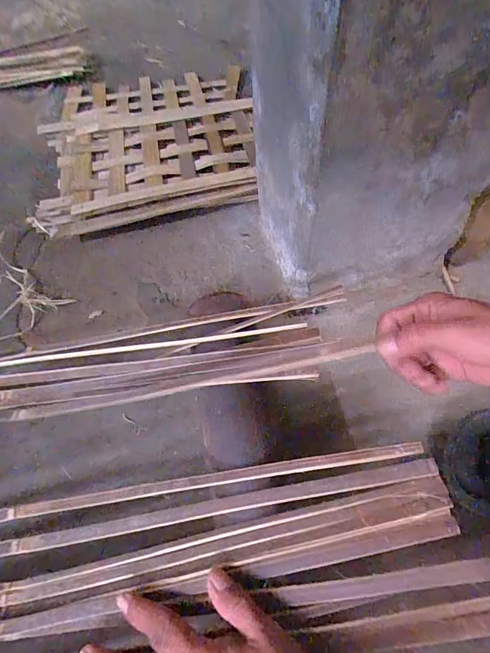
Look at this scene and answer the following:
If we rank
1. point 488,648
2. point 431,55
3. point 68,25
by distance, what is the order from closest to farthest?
point 488,648 < point 431,55 < point 68,25

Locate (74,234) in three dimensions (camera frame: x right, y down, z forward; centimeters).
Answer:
(-25.2, -13.6, 54.8)

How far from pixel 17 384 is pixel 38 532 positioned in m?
0.15

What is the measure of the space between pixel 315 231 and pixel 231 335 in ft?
0.45

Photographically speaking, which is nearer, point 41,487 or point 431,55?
point 431,55

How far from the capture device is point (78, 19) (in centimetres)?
99.7

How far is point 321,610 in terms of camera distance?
25.1 cm

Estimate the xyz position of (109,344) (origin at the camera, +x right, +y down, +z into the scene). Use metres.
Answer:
(-0.143, 0.019, 0.390)

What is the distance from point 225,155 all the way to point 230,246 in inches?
5.92

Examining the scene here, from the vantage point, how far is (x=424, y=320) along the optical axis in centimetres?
27.4

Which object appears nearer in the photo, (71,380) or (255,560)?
(255,560)

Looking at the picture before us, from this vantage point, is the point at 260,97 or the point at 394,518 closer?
the point at 394,518

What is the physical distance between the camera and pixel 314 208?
0.35 meters

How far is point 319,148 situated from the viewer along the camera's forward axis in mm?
303

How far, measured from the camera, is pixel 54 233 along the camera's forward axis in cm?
54.7

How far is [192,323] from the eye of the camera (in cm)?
39.1

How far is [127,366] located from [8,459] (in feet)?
0.59

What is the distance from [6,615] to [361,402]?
37.0cm

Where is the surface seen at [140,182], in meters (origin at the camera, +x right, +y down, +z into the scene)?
(-0.161, -0.222, 0.569)

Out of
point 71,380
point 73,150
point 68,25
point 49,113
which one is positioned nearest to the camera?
point 71,380

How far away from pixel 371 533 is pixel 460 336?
0.502ft

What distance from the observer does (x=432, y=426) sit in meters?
0.40

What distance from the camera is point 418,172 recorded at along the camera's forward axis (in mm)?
353
